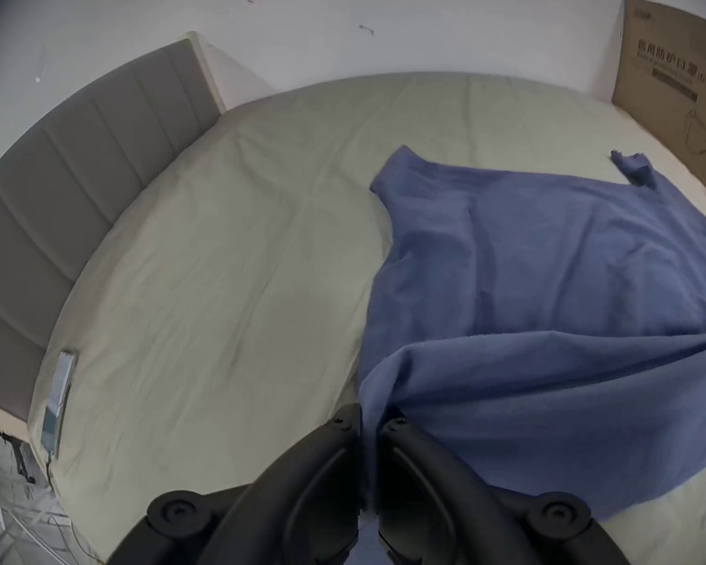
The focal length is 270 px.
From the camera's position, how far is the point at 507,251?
197 millimetres

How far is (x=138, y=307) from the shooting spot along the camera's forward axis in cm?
25.7

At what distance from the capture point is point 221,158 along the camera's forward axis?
46.0 cm

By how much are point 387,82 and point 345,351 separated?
740 millimetres

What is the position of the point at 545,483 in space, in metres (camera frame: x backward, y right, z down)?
(-0.091, 0.105, 0.110)

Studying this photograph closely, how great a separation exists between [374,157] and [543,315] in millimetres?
276

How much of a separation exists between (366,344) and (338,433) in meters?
0.09

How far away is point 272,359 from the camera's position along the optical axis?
0.607 feet

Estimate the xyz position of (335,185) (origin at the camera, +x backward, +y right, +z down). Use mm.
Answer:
(-300, -22, -114)

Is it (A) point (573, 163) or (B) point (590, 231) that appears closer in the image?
(B) point (590, 231)

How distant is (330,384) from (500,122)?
47.8 centimetres

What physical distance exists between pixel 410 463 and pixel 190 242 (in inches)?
13.60

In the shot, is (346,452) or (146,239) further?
(146,239)

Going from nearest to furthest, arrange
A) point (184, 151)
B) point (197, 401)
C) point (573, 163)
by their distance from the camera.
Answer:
point (197, 401) < point (573, 163) < point (184, 151)

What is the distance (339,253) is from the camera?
0.23 m

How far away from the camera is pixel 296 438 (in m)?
0.15

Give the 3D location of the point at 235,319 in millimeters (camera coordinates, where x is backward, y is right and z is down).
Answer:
(-214, -101, 31)

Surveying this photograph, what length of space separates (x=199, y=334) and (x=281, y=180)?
0.740 ft

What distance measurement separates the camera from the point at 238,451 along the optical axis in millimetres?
147

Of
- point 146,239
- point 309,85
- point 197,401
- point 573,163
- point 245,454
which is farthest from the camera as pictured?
point 309,85

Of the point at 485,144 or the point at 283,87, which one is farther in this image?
the point at 283,87

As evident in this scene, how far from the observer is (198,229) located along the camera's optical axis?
315mm

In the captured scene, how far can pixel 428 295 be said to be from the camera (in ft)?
0.58
